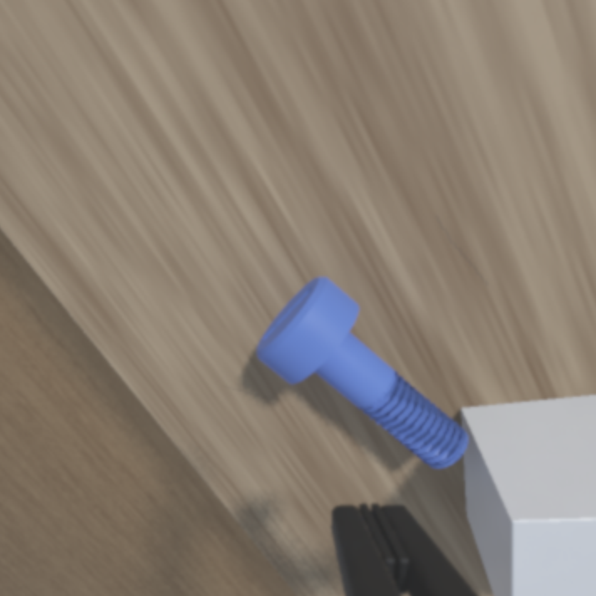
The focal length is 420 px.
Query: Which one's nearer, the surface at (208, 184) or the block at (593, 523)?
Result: the block at (593, 523)
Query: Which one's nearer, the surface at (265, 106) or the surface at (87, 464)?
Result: the surface at (265, 106)
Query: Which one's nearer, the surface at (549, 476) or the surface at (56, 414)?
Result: the surface at (549, 476)
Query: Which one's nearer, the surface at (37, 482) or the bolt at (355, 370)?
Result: the bolt at (355, 370)
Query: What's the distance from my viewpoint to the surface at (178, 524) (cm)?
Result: 117.6 cm
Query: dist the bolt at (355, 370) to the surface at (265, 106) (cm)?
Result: 9.5 cm
